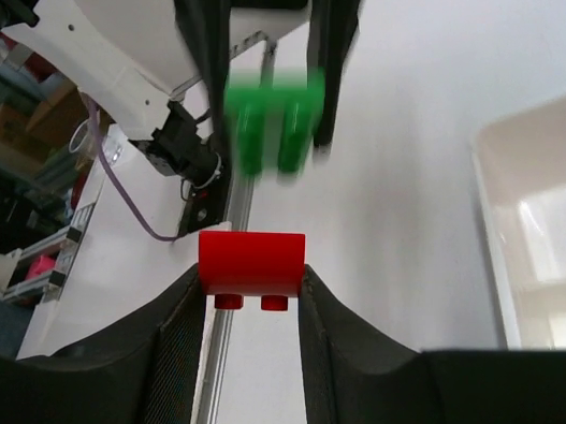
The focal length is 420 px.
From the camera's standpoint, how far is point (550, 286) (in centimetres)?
25.0

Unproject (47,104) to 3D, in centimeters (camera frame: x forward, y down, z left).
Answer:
(410.1, -106.1, 232.7)

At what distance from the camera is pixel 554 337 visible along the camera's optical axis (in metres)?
0.29

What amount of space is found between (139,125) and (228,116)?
1.452 feet

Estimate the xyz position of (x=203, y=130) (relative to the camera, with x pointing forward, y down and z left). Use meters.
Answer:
(0.792, -0.153, 0.150)

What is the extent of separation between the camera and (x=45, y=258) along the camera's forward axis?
3.300 feet

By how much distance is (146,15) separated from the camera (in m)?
0.82

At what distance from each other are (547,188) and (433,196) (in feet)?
0.32

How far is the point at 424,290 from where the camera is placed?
0.37 m

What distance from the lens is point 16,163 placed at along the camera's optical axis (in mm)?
4122

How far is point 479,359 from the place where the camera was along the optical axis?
0.113ft

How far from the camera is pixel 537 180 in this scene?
0.34 m

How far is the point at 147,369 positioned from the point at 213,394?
0.43m

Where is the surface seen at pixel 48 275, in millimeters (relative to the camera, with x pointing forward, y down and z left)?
(898, 139, 514)

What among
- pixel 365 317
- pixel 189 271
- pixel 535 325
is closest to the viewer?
pixel 189 271

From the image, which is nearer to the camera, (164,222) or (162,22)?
(164,222)

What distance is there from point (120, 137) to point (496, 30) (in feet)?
2.92

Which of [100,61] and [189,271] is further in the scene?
[100,61]

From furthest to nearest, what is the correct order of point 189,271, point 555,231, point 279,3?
point 555,231, point 279,3, point 189,271

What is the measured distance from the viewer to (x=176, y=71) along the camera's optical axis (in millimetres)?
930

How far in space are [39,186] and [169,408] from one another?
352.1 centimetres

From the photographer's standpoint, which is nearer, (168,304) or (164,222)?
(168,304)

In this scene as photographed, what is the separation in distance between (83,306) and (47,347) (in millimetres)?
121
